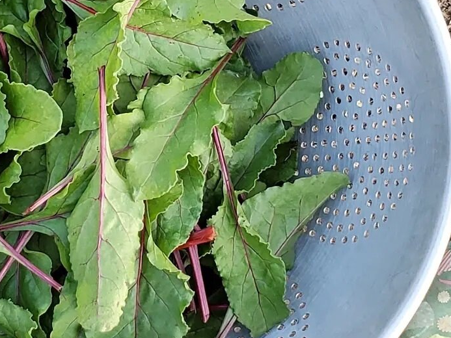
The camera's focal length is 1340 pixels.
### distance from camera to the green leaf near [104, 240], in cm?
76.1 centimeters

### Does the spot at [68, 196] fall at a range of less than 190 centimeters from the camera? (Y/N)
Y

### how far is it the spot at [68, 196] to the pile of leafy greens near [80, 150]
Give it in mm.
28 millimeters

